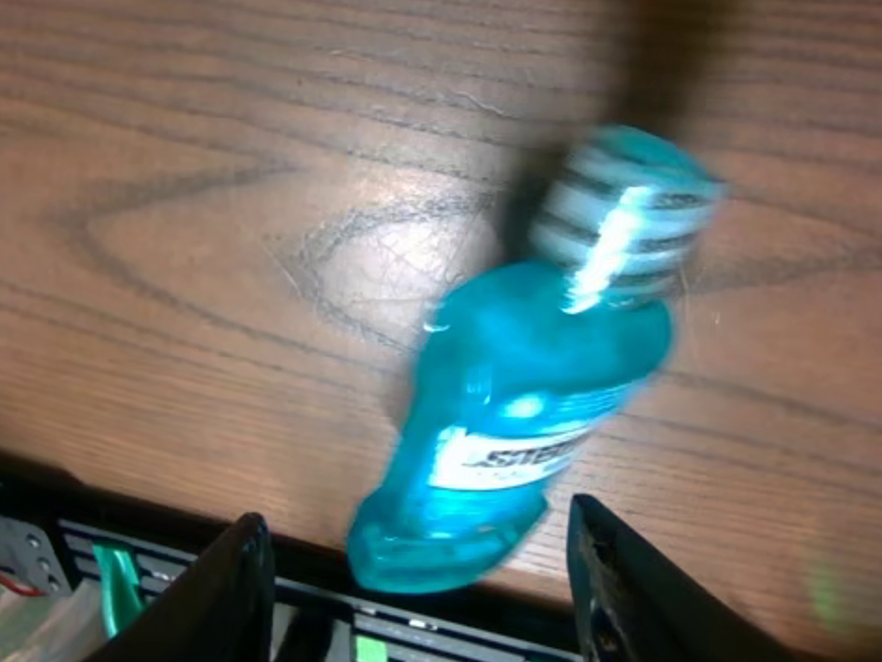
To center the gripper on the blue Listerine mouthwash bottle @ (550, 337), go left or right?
In this image, the blue Listerine mouthwash bottle @ (550, 337) sits on the gripper's right.

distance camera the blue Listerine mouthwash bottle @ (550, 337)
The blue Listerine mouthwash bottle @ (550, 337) lies at roughly 15.0 centimeters from the camera.

